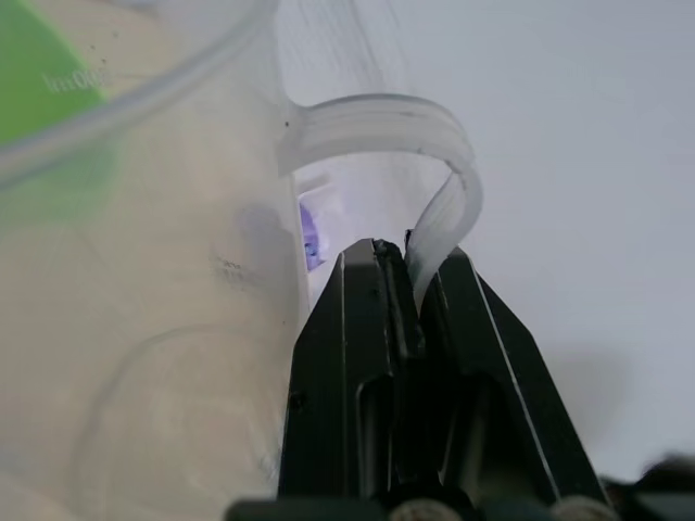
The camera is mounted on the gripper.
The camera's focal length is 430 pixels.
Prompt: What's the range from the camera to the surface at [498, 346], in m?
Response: 0.061

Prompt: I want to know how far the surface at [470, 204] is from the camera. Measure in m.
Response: 0.069

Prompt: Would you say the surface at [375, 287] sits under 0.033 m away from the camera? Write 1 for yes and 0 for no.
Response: 0

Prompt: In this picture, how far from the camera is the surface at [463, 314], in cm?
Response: 6.4

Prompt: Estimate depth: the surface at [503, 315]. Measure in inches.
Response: 2.5

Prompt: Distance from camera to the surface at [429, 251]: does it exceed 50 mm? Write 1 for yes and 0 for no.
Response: 1

